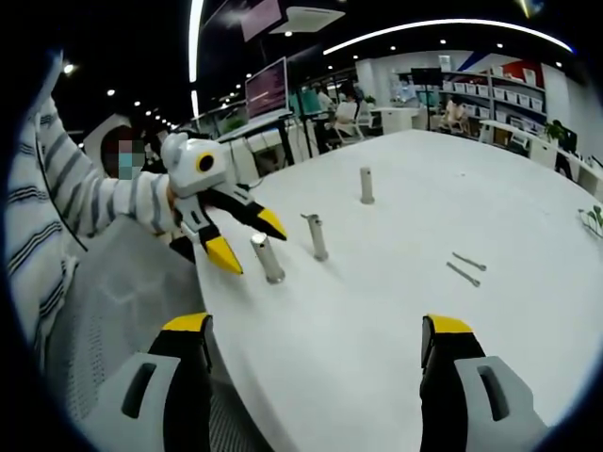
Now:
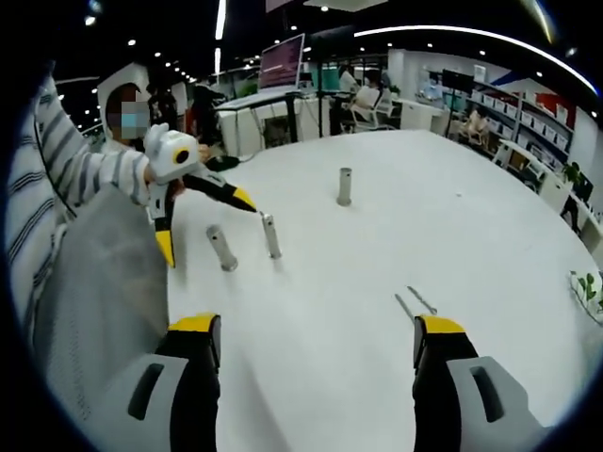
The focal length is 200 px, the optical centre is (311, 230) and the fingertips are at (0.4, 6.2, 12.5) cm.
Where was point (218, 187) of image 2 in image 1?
[243, 206]
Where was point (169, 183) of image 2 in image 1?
[196, 194]
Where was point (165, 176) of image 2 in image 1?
[189, 186]
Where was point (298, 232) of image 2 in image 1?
[335, 233]
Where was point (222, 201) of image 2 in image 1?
[248, 224]
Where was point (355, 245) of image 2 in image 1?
[393, 233]
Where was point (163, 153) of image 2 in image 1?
[184, 160]
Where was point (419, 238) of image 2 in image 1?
[445, 215]
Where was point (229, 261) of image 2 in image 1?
[275, 272]
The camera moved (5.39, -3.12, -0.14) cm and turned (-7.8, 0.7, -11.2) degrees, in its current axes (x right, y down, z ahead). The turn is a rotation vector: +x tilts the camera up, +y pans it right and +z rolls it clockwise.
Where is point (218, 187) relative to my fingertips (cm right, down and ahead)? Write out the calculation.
In image 1: (243, 206)
Lens distortion: too large to triangulate
Estimated depth ≈ 28.2 cm
Right of the camera ≈ -14.4 cm
Down from the camera ≈ -6.6 cm
From the fingertips = (right, down, depth) - fingertips = (-14.4, -6.6, 28.2) - (0.4, 6.2, 12.5) = (-14.8, -12.8, 15.7) cm
Between the fingers? no
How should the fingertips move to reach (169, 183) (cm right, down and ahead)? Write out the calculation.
In image 1: (196, 194)
Lens distortion: too large to triangulate
Estimated depth ≈ 23.2 cm
Right of the camera ≈ -20.7 cm
Down from the camera ≈ -6.9 cm
From the fingertips = (right, down, depth) - fingertips = (-20.7, -6.9, 23.2) - (0.4, 6.2, 12.5) = (-21.1, -13.1, 10.7) cm
Between the fingers? no
